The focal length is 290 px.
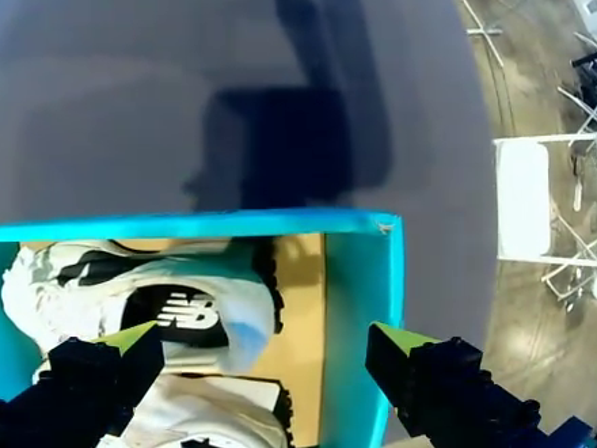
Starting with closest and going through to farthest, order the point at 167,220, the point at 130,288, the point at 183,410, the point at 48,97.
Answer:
the point at 167,220, the point at 130,288, the point at 183,410, the point at 48,97

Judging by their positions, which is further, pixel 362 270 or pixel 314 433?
pixel 314 433

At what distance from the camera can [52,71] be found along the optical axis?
8.51 inches

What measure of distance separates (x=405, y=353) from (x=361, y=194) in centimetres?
21.1

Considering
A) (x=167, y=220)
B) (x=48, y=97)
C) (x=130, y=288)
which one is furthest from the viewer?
(x=48, y=97)

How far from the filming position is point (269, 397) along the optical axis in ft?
0.811

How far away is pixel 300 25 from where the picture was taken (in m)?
0.259

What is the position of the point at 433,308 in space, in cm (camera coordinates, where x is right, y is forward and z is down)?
(16.0, 30.0, 9.8)

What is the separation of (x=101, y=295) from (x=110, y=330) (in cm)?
2.5

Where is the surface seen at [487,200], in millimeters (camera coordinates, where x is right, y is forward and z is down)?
(239, 303, -28)

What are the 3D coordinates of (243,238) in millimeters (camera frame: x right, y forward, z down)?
(-51, 263, 13)

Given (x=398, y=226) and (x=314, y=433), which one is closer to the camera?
(x=398, y=226)

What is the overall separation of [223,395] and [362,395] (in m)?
0.143

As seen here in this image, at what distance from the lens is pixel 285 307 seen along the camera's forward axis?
26.7cm

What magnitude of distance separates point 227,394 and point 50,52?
1.518ft

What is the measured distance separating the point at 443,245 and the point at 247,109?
0.253 meters

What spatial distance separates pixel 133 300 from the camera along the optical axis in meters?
0.165

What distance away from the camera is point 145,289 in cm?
20.8

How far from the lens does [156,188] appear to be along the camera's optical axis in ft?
0.814

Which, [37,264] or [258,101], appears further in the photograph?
[258,101]

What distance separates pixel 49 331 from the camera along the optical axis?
15.6 cm

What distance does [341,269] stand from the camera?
0.725 feet

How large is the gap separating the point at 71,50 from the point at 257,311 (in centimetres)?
36.8
